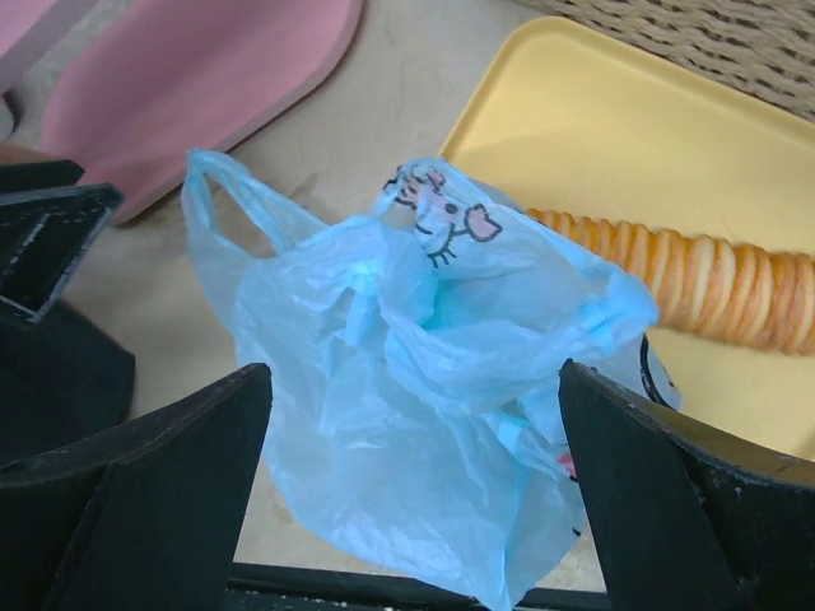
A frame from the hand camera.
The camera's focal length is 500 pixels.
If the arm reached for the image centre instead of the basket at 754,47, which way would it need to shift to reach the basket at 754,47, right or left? right
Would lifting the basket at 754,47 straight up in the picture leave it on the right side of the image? yes
